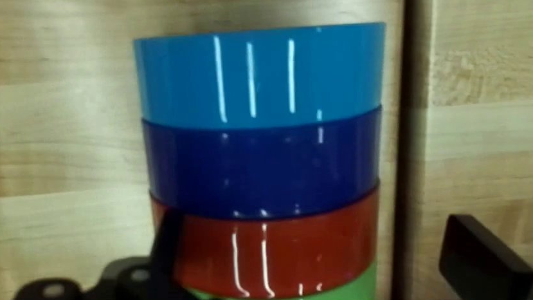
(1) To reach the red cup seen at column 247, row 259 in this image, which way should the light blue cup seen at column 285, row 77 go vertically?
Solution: Down.
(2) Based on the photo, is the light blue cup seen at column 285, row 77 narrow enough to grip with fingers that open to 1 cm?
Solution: No.
